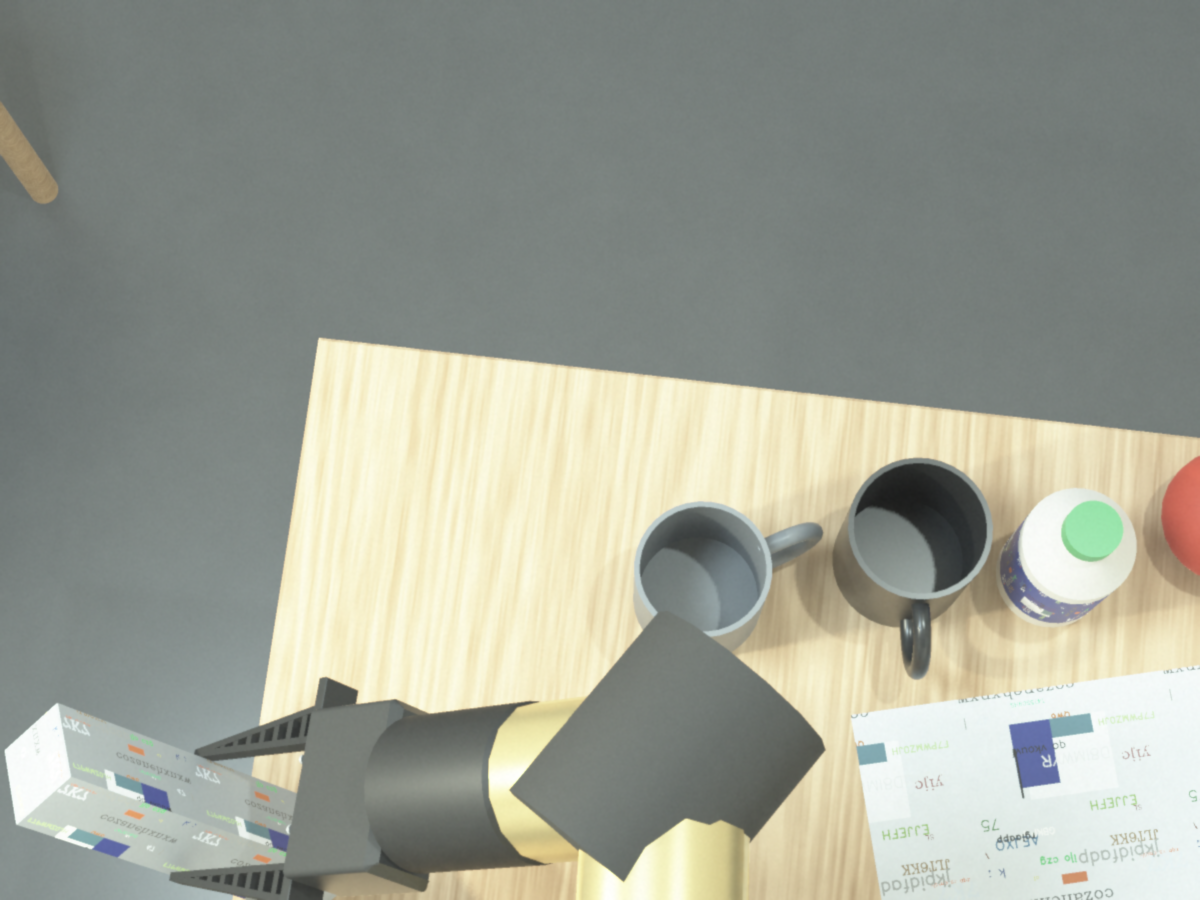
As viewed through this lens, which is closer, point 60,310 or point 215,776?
point 215,776

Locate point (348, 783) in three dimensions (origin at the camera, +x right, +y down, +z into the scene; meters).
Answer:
(-0.115, 0.153, 1.074)

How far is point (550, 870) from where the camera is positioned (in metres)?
1.304

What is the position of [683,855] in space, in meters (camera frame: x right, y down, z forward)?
(0.033, 0.161, 0.930)

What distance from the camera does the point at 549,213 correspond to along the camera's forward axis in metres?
2.304

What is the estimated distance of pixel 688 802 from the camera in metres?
0.936

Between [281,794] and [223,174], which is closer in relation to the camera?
[281,794]

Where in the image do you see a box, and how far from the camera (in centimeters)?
(143,798), 112.0 centimeters

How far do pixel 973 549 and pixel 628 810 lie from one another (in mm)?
422

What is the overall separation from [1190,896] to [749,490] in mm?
333

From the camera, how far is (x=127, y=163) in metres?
2.320

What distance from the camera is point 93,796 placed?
1.104m

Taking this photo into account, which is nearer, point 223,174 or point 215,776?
point 215,776

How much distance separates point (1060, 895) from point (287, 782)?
0.435 m

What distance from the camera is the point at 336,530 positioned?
135.0 cm

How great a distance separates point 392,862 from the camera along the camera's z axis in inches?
41.54

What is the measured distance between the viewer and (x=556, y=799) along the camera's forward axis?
941 mm

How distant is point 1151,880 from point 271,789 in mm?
488
